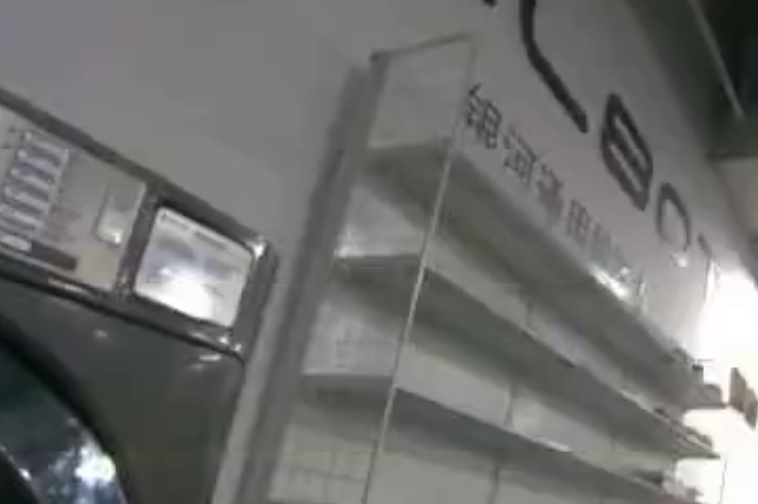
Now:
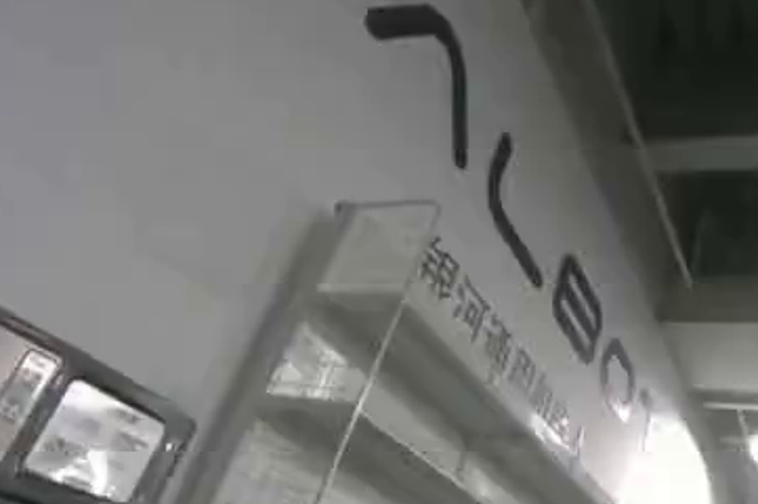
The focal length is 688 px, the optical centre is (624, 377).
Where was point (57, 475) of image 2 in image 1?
[165, 299]
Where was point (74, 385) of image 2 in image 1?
[162, 211]
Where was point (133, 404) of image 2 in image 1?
[219, 231]
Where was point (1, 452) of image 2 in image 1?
[111, 275]
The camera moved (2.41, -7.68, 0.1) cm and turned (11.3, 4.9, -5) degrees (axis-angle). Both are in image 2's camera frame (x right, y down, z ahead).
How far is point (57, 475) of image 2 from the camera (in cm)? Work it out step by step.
Match in image 1: (165, 299)
Lens distortion: too large to triangulate
Estimated depth ≈ 59.1 cm
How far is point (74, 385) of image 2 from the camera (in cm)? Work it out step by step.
Match in image 1: (162, 211)
Lens distortion: too large to triangulate
Estimated depth ≈ 59.8 cm
